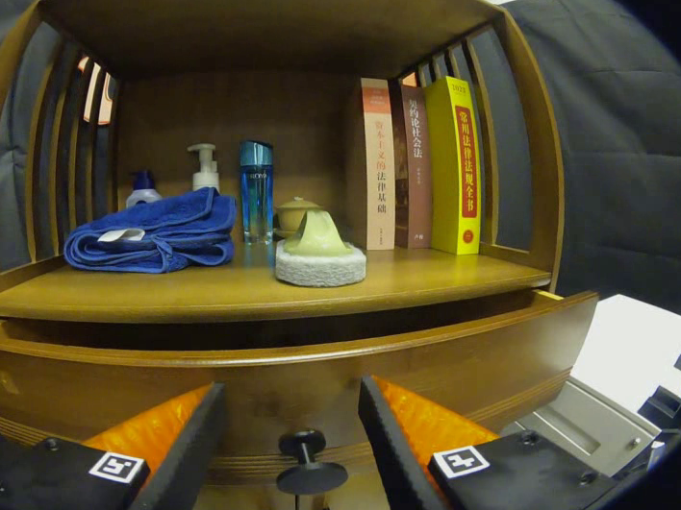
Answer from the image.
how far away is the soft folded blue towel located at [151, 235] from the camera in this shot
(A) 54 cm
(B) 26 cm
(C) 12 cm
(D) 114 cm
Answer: B
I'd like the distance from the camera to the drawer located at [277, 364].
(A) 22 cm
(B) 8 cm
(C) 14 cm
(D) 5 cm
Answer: C
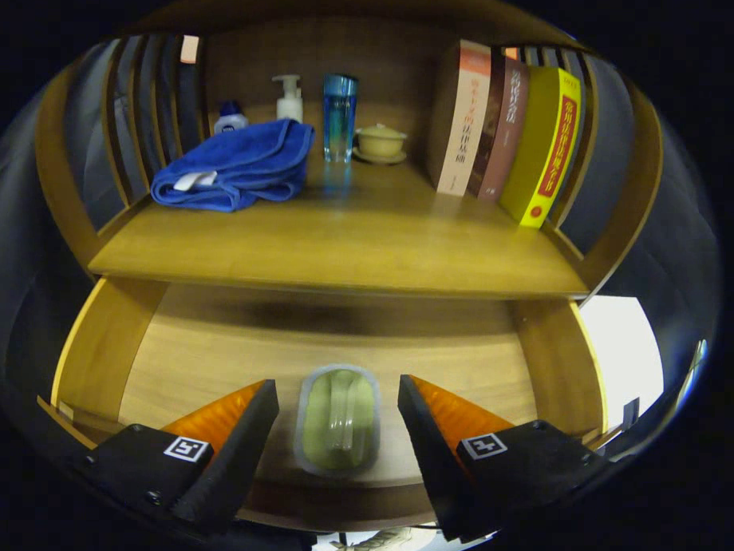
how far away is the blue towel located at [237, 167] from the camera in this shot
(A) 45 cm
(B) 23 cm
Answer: B
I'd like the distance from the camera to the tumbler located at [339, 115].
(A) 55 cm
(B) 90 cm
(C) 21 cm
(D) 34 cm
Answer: D
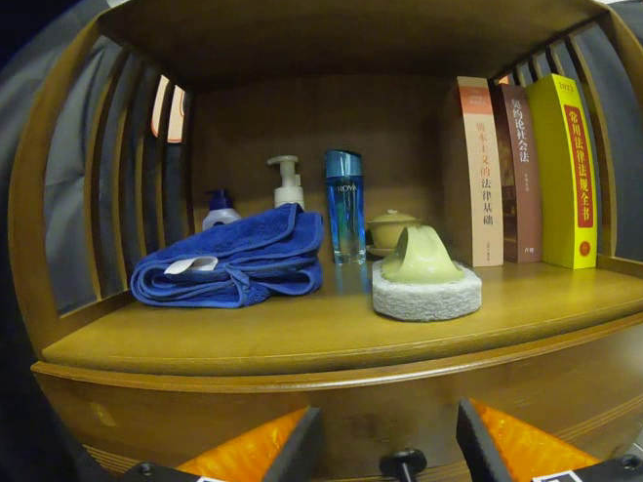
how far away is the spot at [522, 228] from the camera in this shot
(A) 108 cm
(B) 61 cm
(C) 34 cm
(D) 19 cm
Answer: C
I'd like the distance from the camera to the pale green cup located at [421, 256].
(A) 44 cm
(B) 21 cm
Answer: B
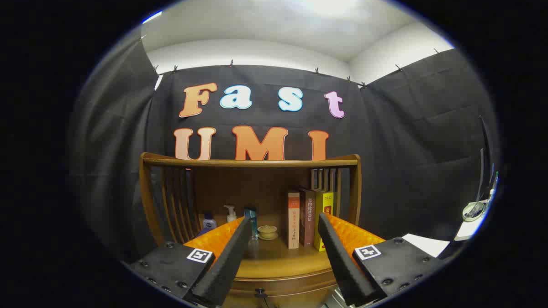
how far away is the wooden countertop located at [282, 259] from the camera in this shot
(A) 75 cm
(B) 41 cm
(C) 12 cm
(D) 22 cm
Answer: B
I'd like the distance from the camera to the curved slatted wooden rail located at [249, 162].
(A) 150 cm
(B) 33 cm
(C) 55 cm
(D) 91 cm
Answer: B
